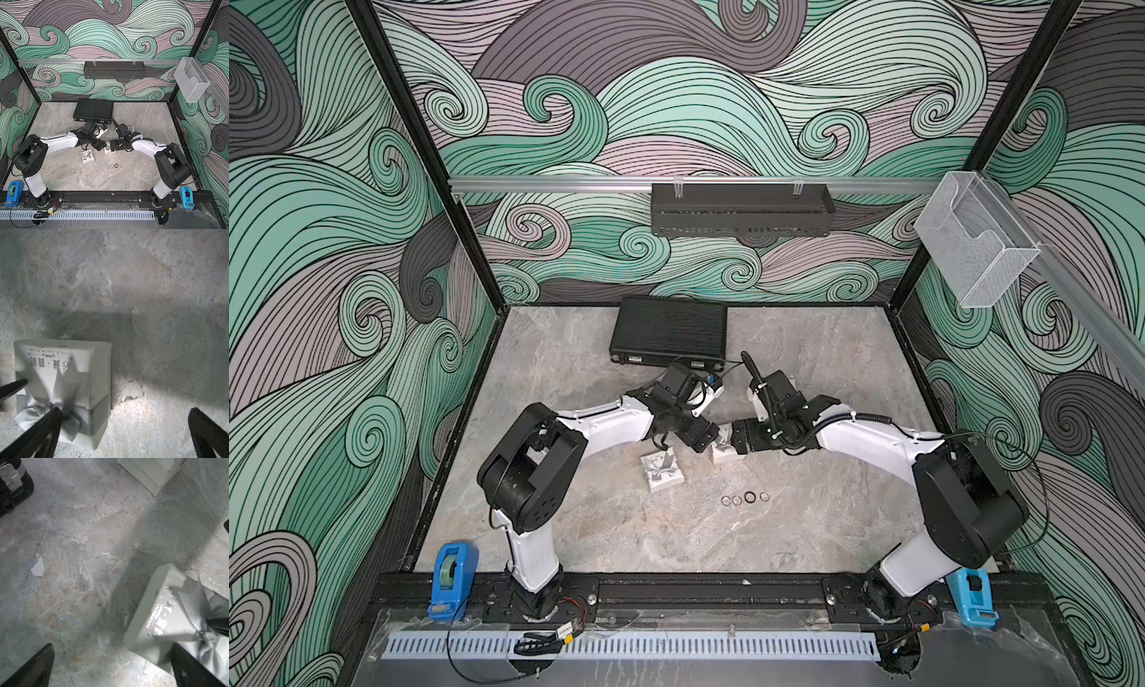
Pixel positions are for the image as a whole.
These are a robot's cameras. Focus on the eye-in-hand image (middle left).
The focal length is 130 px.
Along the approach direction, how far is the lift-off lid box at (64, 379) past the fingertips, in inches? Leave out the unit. 0.6
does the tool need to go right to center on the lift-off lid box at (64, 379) No.
